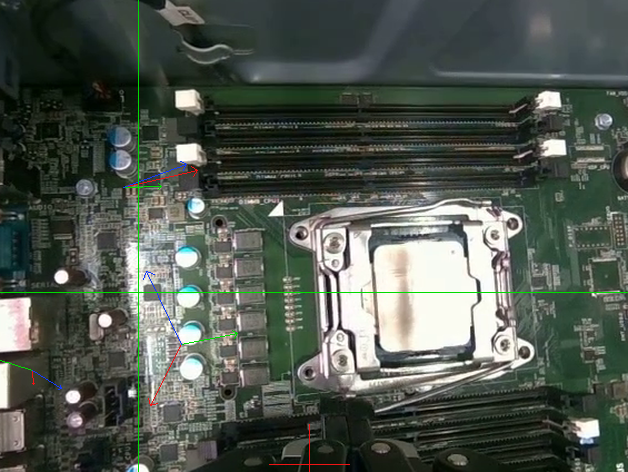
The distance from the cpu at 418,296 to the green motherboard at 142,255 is 11.1 cm.
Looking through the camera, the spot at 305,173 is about 18.4 cm away.
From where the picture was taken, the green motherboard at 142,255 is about 17.3 cm away.
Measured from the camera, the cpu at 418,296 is 17.8 cm away.
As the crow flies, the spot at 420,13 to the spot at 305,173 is 7.2 cm.
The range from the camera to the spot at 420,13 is 14.8 cm.
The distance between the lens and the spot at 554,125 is 18.2 cm.
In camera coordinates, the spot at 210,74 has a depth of 17.8 cm.
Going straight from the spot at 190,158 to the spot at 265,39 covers 5.1 cm.
